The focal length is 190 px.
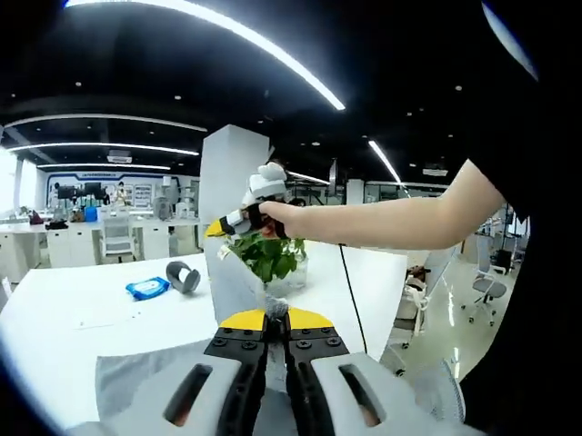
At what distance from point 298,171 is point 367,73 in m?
3.730

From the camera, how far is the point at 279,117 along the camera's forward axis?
3.284 metres

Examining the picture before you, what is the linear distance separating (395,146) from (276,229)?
4.594 m

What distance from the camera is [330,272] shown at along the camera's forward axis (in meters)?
1.024

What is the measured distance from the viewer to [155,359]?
0.881 ft

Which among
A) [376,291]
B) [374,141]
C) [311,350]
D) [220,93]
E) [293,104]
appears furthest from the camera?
[374,141]

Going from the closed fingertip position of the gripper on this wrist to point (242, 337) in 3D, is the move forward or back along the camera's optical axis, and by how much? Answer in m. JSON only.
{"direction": "back", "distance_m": 0.051}

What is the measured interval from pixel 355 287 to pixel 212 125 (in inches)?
160.60

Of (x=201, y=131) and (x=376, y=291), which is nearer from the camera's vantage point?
(x=376, y=291)

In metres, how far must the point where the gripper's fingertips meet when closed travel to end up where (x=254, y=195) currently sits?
0.255

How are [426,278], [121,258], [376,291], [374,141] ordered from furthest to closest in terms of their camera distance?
[374,141] > [121,258] > [426,278] > [376,291]

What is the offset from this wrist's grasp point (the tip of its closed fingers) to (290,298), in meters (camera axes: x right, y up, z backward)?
(0.027, -0.249, -0.579)

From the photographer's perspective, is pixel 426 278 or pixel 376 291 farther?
pixel 426 278

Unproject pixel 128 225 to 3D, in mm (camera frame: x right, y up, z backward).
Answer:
(-2132, -66, -2001)

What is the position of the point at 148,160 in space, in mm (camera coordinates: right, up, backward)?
(-4507, 2016, -5003)

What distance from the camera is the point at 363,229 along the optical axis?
0.804 feet

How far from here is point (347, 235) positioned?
0.861 feet

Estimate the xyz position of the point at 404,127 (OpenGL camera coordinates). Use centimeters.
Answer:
(228.7, 178.0, -282.5)

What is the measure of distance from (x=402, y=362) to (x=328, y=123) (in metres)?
3.810

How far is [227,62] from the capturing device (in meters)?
1.774

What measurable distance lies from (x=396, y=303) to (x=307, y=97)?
9.919 feet

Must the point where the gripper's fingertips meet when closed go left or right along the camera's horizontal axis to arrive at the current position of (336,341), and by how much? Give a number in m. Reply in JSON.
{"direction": "right", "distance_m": 0.024}

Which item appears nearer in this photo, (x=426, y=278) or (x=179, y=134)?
(x=426, y=278)

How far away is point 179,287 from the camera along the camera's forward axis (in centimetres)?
65.1

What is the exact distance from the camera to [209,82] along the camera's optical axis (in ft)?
7.037

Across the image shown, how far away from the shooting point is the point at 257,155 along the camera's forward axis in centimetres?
382.7

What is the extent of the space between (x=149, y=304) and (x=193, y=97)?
10.675 ft
